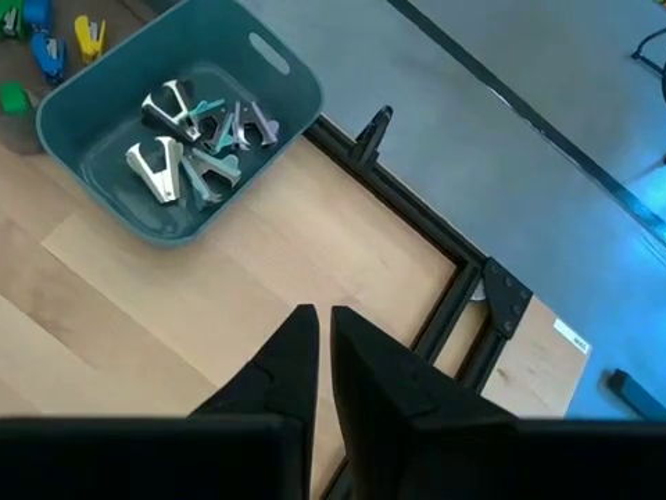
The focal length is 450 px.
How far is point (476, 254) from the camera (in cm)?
45.9
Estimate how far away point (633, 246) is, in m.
1.74
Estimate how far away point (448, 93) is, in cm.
165.5
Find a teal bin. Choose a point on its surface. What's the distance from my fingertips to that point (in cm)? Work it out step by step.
Where the fingertips would meet: at (327, 325), depth: about 10.9 cm
Teal bin: at (207, 46), depth: about 41.8 cm
Ahead = object depth - fingertip depth = 41.8 - 10.9 = 30.9 cm
Right of the fingertips: about -8.1 cm
Down from the fingertips: about -20.6 cm
Distance = sqrt(ahead^2 + right^2 + down^2) = sqrt(30.9^2 + (-8.1)^2 + (-20.6)^2) = 38.0 cm
